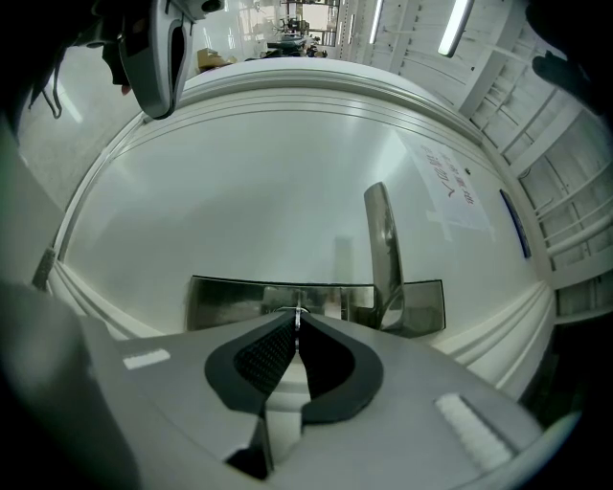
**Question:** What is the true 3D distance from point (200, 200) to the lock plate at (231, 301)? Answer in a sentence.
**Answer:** It's about 6.5in.

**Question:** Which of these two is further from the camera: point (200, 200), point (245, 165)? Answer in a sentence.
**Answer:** Point (245, 165) sits farther back.

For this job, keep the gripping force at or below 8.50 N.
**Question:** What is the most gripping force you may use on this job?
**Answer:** 8.50 N

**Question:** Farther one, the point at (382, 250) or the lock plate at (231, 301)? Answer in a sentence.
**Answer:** I think the lock plate.

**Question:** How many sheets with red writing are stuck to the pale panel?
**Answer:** One

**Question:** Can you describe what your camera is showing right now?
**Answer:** A large, pale panel that looks like a door fills most of the view, with a shiny metal plate and lever on it just beyond my gripper. A sheet with red writing is stuck to the panel on the right. Beyond it are a pale floor, some clutter in the distance, and white walls or ceiling with bright strip lights.

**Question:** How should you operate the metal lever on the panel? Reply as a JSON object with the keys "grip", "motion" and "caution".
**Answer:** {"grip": "close the jaws gently around the lever, away from its pivot", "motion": "turn it slowly about its pivot, then ease the panel if it releases", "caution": "stop if it resists, and avoid scraping the shiny plate"}

